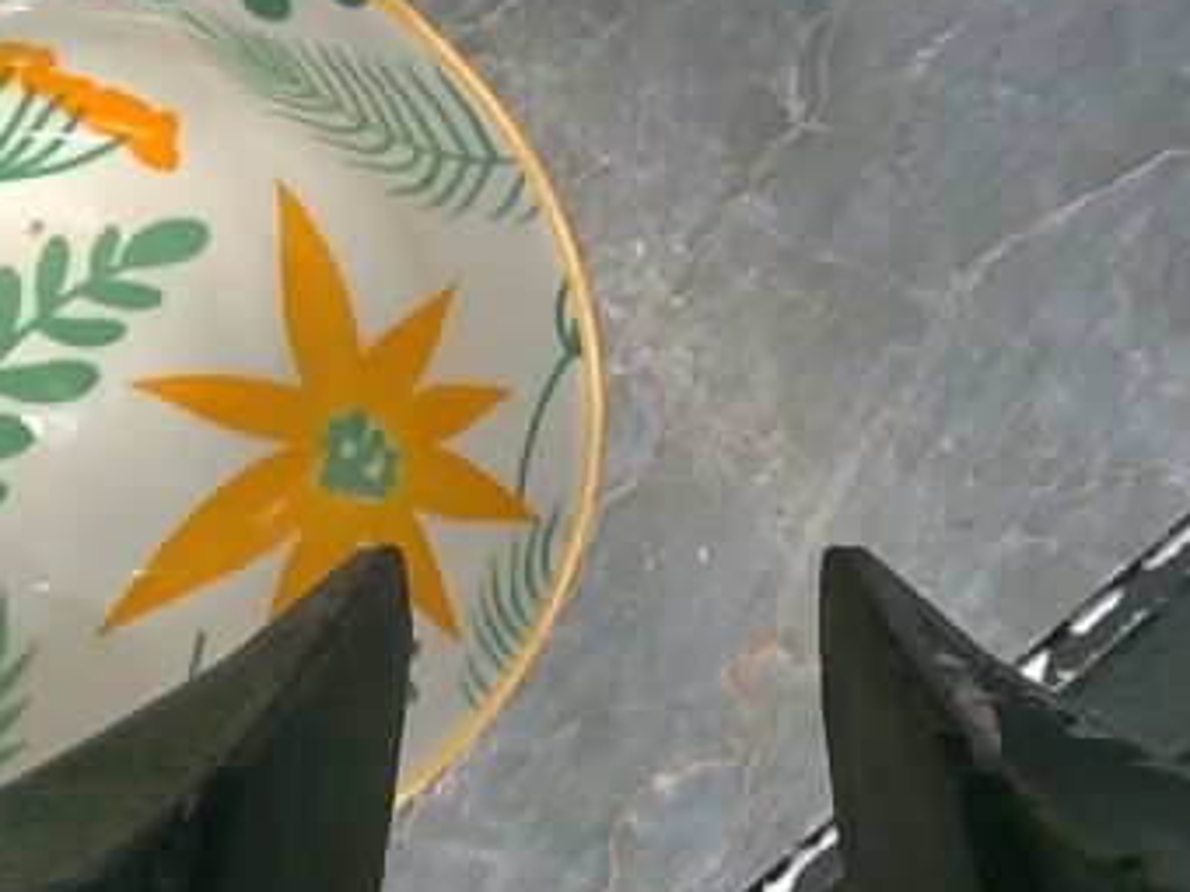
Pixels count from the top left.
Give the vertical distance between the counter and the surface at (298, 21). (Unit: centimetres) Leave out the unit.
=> 4.7
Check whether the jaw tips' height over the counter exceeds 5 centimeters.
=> yes
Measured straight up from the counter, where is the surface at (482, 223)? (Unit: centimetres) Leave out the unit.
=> 4.6
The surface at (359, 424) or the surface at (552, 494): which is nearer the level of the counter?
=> surface at (359, 424)
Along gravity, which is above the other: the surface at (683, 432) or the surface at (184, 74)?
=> surface at (184, 74)
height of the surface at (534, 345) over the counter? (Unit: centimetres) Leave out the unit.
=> 4.9
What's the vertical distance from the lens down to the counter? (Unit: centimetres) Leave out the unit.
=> 21.5
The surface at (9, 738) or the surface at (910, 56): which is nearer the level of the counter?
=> surface at (910, 56)
